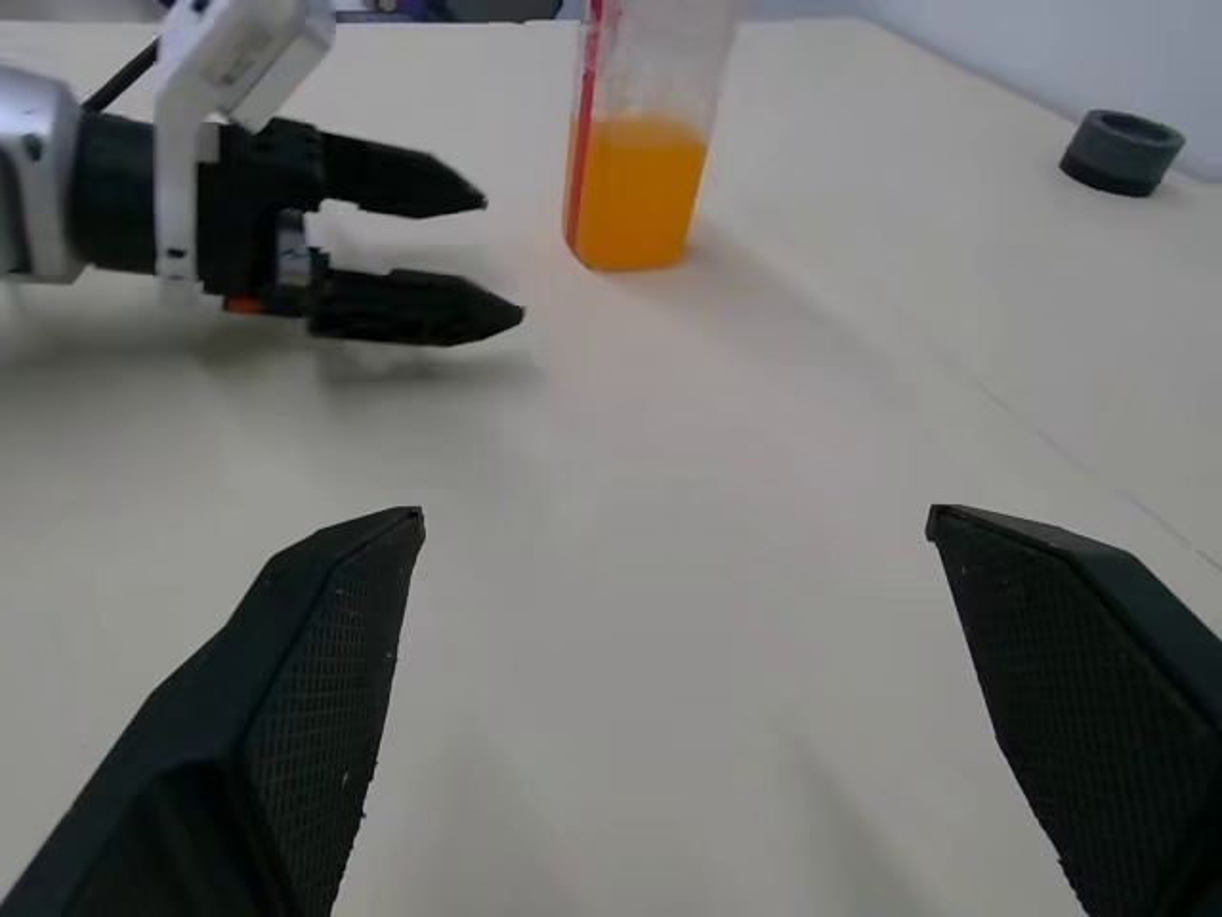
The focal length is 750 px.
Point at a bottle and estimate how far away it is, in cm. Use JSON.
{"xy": [652, 58], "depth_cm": 29.6}
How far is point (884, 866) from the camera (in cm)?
16.8
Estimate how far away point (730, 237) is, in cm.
38.9
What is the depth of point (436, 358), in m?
0.285
